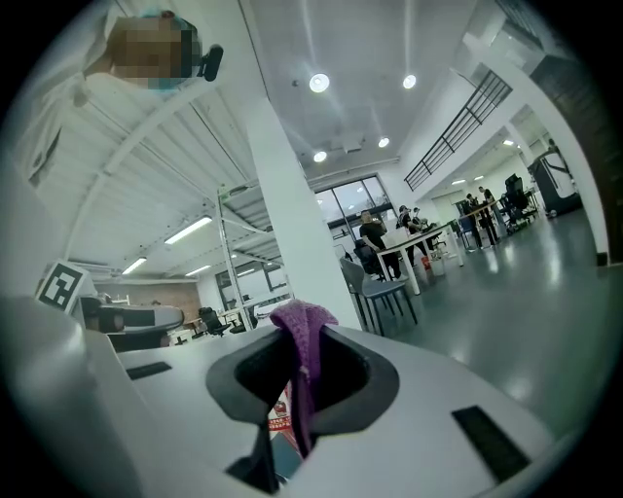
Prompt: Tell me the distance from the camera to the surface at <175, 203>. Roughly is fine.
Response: About 2.0m.

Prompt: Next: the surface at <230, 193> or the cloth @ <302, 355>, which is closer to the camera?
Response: The cloth @ <302, 355>.

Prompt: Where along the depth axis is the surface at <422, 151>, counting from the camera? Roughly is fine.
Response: About 3.9m.

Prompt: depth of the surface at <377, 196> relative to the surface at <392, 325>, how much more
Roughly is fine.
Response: About 4.4m.

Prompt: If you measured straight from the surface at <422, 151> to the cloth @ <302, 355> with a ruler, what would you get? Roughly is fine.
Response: About 6.8m.

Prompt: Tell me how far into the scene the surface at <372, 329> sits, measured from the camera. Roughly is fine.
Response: About 1.4m.

